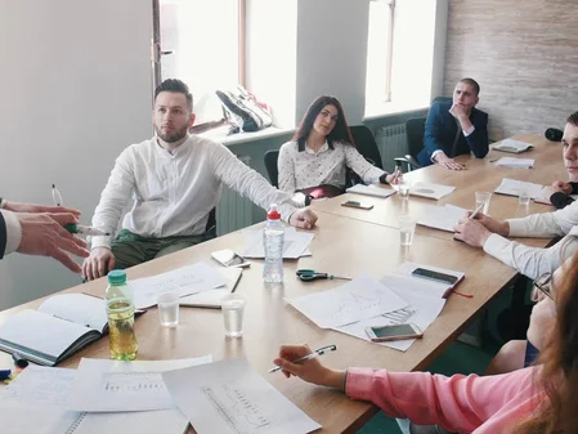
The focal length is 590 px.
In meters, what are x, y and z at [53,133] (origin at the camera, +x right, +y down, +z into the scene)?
(-1.15, -0.41, 2.90)

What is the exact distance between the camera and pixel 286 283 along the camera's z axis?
1.87 metres

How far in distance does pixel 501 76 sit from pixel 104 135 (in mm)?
4130

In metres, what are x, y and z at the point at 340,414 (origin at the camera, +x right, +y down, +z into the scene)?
(0.11, 0.41, 1.22)

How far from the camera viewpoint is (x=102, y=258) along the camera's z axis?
2297 millimetres

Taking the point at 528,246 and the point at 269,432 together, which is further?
the point at 528,246

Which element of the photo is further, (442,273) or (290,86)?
(290,86)

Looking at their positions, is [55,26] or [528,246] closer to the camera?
[528,246]

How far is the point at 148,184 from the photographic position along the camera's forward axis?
285 cm

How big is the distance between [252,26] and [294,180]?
5.18ft

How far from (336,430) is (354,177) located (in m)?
2.61

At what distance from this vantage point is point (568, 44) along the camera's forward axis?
5306mm

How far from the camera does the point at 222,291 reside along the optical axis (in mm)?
1800

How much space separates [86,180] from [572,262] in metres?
2.66

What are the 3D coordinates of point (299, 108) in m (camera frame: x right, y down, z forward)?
(0.08, -0.81, 4.39)

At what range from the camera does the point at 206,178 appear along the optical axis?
2.87 metres

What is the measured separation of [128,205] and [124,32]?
0.94 metres

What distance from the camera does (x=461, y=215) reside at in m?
2.60

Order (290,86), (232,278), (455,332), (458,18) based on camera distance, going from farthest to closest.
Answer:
(458,18), (290,86), (232,278), (455,332)

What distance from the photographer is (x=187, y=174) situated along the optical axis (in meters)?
2.86

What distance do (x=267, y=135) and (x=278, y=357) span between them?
2.98 meters

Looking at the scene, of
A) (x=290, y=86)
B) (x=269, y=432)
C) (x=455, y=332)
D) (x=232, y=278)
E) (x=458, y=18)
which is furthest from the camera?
(x=458, y=18)

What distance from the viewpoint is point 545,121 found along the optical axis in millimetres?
5566
